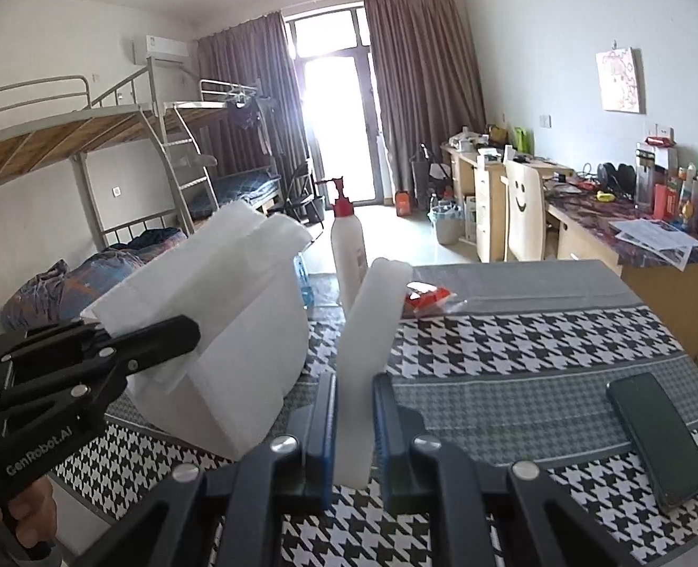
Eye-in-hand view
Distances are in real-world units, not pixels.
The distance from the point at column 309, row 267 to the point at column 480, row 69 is 2.9 metres.
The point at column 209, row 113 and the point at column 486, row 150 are 2.4 metres apart.
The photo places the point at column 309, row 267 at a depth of 2.5 metres.
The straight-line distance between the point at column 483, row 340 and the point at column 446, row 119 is 3.6 metres.
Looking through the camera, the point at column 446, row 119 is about 3.2 metres away.
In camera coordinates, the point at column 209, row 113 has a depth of 2.5 metres.
